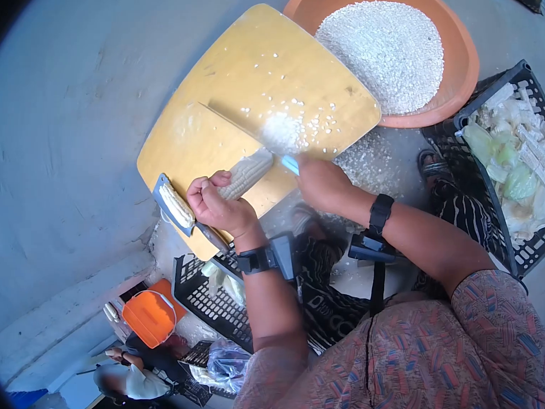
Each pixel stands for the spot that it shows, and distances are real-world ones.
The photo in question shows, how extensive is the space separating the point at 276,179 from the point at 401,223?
27.2 centimetres

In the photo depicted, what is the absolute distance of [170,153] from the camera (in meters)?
0.536

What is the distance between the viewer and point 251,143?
444 mm

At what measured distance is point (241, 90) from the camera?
0.420 metres

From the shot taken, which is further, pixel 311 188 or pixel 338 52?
pixel 338 52

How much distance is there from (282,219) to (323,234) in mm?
175

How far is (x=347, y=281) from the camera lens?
2.504 ft

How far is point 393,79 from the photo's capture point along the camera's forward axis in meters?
0.421

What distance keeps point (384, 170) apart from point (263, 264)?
0.513m

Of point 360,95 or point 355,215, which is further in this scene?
point 360,95

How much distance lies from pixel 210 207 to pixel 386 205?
0.775ft

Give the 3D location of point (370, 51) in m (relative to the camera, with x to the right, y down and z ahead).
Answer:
(0.222, -0.373, 0.395)

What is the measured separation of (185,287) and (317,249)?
1.863 ft

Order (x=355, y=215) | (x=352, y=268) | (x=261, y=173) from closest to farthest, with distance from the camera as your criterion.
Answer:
(x=355, y=215), (x=261, y=173), (x=352, y=268)

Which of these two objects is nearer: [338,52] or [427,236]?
[427,236]

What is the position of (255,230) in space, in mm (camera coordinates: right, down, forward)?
(-25, 39, 332)

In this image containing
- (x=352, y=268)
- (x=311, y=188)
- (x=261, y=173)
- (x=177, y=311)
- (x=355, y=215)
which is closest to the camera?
(x=355, y=215)

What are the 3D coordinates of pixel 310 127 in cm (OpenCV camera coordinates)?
(6.9, -14.4, 38.8)

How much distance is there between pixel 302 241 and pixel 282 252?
295 millimetres

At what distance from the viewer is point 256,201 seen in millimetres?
478

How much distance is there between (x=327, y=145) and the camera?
38.5 centimetres

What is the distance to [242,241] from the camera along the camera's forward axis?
32.4 centimetres

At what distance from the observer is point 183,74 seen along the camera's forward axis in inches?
17.94
